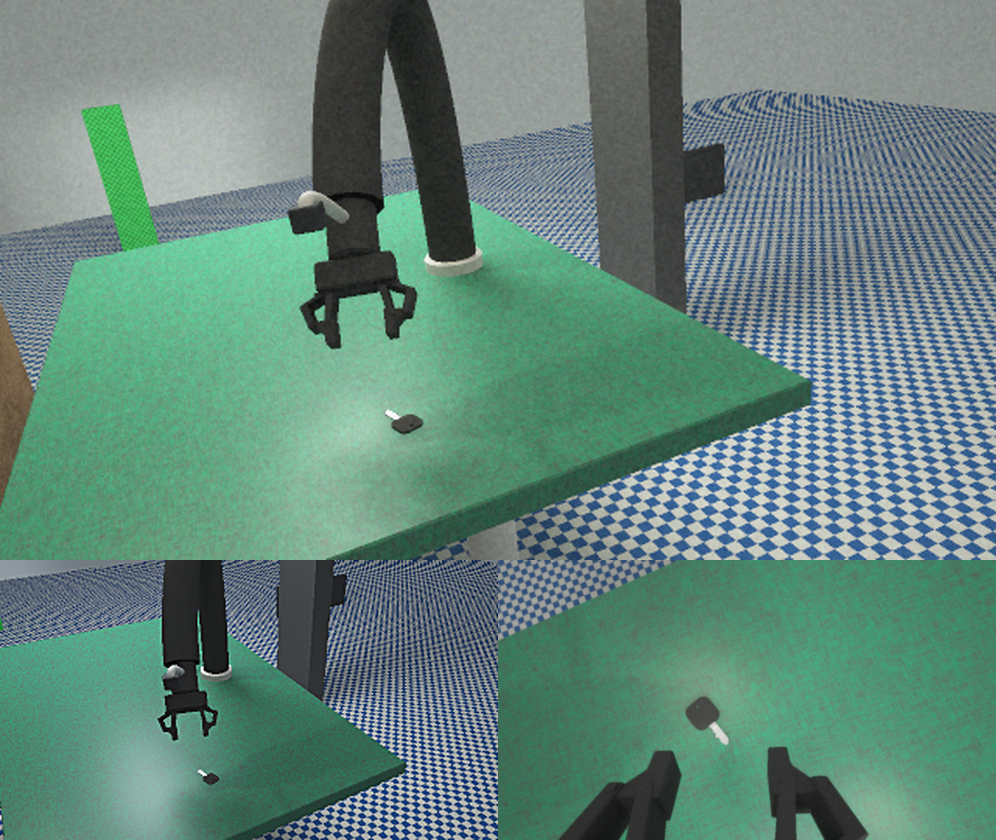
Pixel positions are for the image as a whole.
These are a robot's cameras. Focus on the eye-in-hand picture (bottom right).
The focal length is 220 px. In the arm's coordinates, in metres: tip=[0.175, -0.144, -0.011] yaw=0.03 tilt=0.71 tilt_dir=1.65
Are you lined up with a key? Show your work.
Key: at (706, 717)
Spot straight below the gripper: (738, 741)
Error right in the picture ≈ -0.029 m
Error up in the picture ≈ 0.024 m
Picture right, in the arm's axes = (cos(yaw), sin(yaw)) = (cos(0.03), sin(0.03)) = (1.000, 0.030)
Picture up, in the arm's axes = (-sin(yaw), cos(yaw)) = (-0.030, 1.000)
Move = error right × picture right + error up × picture up = -0.029 × (1.000, 0.030) + 0.024 × (-0.030, 1.000) = (-0.030, 0.023) m
New position = tip + move = (0.175, -0.144) + (-0.030, 0.023) = (0.145, -0.121) m
Length of the move = √((-0.030)² + 0.023²) = 0.038 m
Lined up (within 0.02 m)? 0.038 ≥ 0.02, so no
